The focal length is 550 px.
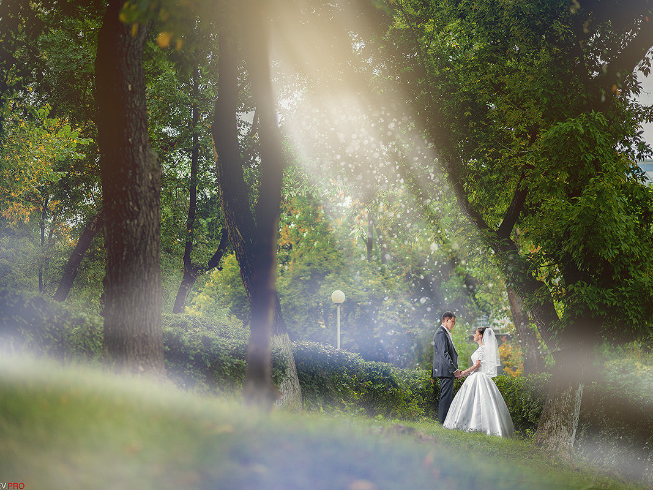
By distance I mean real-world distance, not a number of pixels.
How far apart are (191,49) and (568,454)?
34.2ft

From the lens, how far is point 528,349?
852 inches

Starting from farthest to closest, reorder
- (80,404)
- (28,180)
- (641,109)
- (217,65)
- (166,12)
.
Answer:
(28,180), (217,65), (641,109), (166,12), (80,404)

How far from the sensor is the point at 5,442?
2.92m

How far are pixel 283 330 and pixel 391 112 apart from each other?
21.0 ft

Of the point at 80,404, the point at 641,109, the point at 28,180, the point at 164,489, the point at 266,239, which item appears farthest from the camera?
the point at 28,180

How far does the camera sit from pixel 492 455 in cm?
684

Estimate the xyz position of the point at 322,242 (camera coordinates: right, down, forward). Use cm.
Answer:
(-20, -12, 3078)

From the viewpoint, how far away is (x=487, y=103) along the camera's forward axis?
12481 millimetres

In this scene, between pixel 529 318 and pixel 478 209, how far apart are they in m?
6.04

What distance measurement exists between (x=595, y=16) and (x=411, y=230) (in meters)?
8.50

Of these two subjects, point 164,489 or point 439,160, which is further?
point 439,160

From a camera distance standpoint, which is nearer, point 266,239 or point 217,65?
point 266,239

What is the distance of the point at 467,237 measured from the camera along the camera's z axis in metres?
13.3

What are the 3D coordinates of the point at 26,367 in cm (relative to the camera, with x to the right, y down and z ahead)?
(-227, 93, 423)

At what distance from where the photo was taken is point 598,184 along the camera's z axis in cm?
914

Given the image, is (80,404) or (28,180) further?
(28,180)

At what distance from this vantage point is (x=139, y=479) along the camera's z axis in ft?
9.14

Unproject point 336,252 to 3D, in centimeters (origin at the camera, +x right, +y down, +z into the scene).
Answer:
(57, 42, 3006)

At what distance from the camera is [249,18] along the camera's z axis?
954cm

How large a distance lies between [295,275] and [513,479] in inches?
993

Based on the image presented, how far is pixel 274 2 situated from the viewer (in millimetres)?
9782

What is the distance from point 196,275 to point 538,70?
61.3ft
